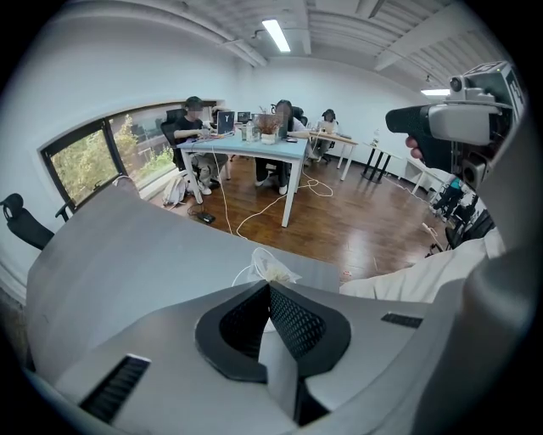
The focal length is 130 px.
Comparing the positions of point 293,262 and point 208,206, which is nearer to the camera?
point 293,262

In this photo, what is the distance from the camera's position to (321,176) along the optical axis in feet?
7.704

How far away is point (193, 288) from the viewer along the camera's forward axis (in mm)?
195

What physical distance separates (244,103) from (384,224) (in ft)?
14.660

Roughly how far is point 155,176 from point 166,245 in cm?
237.9

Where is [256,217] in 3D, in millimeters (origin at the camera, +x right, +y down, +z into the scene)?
(-145, 15, 1410)

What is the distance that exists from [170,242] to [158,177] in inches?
94.23

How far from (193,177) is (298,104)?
3.495 m

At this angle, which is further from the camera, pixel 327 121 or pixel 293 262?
pixel 327 121

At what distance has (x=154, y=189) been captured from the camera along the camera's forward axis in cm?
152.7

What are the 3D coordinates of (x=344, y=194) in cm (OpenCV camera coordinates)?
(125.2, -36.0, 194.2)

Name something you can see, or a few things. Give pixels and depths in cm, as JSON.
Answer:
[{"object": "light-blue desk", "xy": [246, 144], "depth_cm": 91.3}]

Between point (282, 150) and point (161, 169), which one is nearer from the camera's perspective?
point (282, 150)

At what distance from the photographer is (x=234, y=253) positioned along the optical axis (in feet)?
0.845

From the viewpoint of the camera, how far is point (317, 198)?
1773mm

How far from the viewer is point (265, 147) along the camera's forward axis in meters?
0.868

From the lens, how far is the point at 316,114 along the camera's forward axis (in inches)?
113.56

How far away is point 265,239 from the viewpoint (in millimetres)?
1209
